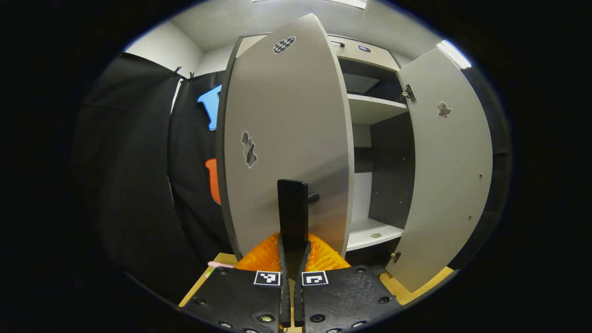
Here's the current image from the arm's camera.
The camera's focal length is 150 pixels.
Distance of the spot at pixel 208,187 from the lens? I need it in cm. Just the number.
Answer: 62.2
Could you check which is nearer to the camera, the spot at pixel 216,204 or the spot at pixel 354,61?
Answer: spot at pixel 354,61
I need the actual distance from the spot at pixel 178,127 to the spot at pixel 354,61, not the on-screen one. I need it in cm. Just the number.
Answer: 82.1
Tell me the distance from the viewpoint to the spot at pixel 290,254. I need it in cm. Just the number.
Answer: 10.0
